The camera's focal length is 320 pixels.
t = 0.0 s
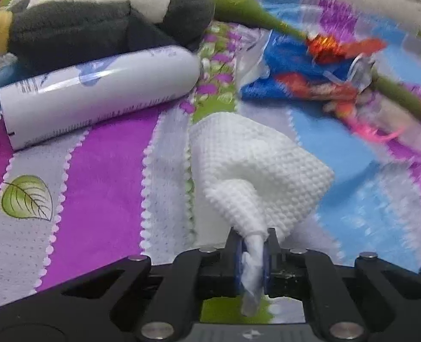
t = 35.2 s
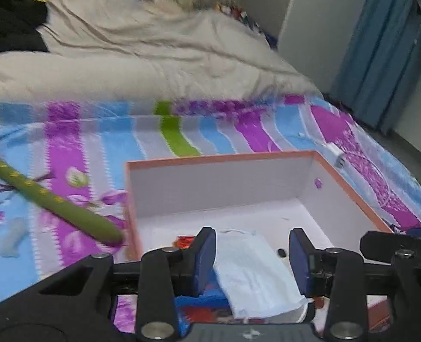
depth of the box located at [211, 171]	51.2 cm
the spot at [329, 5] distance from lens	188.5 cm
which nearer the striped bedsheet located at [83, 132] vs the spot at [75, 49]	The striped bedsheet located at [83, 132]
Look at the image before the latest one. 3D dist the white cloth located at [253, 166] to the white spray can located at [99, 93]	18.1 cm
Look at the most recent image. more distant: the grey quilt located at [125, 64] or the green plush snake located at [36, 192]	The grey quilt
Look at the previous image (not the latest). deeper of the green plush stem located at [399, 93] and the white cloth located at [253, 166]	The green plush stem
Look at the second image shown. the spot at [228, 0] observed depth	203.9 cm
